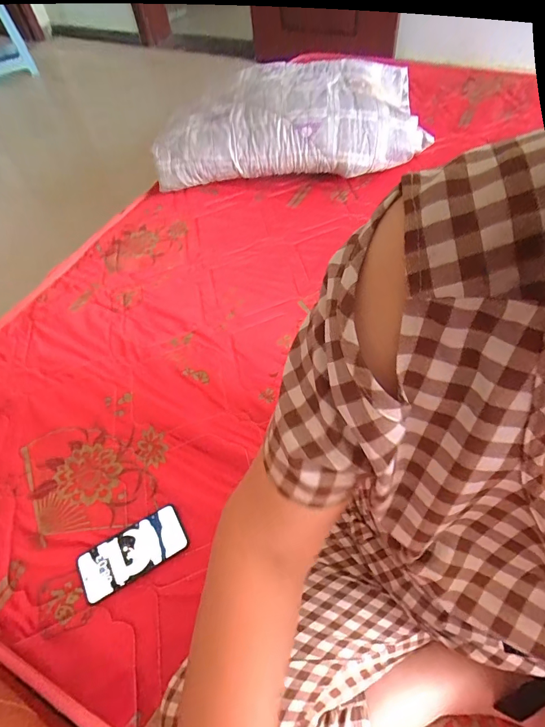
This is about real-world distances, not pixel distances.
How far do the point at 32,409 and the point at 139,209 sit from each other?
589mm

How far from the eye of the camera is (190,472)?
0.671 meters

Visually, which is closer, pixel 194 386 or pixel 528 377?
pixel 528 377

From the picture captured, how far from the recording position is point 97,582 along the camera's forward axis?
58.8cm

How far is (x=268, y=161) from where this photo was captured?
40.23 inches

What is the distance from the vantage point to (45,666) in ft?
1.780

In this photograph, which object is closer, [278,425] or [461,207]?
[461,207]

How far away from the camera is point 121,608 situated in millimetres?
574

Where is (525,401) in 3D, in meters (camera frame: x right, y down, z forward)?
(0.120, 0.018, 0.190)

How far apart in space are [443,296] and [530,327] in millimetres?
40

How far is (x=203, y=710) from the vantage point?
0.862ft

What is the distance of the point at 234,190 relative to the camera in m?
1.056

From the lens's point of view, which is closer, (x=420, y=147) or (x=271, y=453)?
(x=271, y=453)

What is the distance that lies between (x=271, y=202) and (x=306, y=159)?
5.20 inches

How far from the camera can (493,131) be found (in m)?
1.108

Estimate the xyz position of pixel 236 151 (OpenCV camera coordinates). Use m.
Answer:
(-0.090, -0.523, 0.988)

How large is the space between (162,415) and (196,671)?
504 mm

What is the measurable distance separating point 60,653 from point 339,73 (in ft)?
4.404

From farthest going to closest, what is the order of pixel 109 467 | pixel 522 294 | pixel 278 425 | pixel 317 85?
pixel 317 85, pixel 109 467, pixel 278 425, pixel 522 294

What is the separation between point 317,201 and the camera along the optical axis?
103.0 centimetres

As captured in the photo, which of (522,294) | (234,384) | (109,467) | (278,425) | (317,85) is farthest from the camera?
(317,85)

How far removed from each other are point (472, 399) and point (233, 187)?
100.3cm

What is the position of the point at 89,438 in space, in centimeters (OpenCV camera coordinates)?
(-33.3, 13.7, 73.0)
